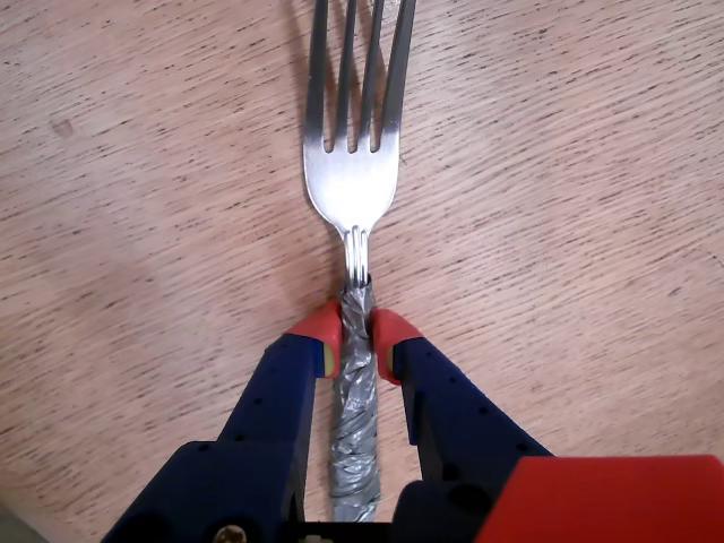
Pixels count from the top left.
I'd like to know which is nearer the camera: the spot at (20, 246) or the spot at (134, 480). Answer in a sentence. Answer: Between the spot at (134, 480) and the spot at (20, 246), the nearer to the camera turns out to be the spot at (20, 246).
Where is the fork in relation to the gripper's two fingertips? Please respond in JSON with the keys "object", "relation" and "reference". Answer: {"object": "fork", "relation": "between", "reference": "the gripper's two fingertips"}
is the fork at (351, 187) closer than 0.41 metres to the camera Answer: yes
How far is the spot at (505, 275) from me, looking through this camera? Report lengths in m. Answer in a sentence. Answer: The spot at (505, 275) lies at roughly 0.205 metres from the camera.
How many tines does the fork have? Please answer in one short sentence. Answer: The fork has four tines.
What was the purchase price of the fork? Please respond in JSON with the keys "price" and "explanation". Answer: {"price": null, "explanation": "The purchase price of the fork cannot be determined from the photo."}
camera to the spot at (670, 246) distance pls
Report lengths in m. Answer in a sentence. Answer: The distance from the camera to the spot at (670, 246) comes out to 0.214 metres.
